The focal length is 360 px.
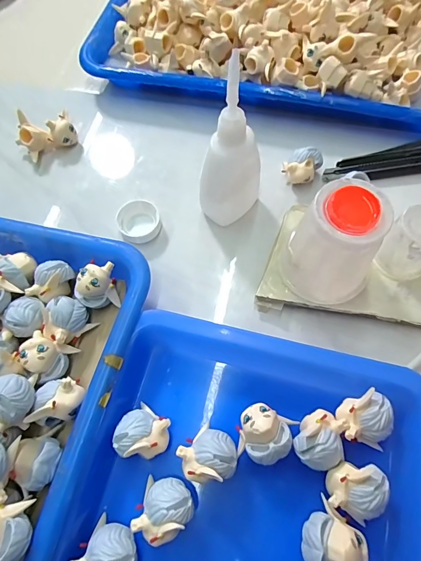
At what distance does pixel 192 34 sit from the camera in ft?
0.982

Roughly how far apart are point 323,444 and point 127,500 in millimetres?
107

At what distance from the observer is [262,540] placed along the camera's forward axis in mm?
178

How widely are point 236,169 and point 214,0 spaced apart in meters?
0.171

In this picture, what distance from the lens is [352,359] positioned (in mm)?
190

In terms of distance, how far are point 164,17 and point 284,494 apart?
355 millimetres

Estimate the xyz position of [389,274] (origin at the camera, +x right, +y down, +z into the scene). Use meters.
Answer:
(0.115, -0.004, 0.229)

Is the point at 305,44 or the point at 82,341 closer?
the point at 82,341

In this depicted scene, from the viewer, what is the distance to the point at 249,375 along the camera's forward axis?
0.691 feet

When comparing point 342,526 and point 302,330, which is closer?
point 342,526

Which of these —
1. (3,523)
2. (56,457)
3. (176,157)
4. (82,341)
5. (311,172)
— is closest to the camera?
(3,523)

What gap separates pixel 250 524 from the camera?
0.182m

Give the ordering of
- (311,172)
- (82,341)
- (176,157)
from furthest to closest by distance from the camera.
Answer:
(176,157) → (311,172) → (82,341)

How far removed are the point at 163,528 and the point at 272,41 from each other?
0.329 meters

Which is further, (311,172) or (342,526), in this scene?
(311,172)

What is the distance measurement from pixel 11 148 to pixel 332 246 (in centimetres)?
27.1

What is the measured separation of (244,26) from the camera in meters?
0.276

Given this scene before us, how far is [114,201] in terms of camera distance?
26.8 cm

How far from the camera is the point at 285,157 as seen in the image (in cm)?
28.6

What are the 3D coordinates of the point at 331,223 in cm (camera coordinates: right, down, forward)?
(6.0, -2.9, 17.7)

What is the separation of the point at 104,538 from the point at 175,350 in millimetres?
98

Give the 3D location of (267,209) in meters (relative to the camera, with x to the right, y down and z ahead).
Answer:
(0.042, -0.053, 0.265)

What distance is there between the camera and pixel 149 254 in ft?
0.825
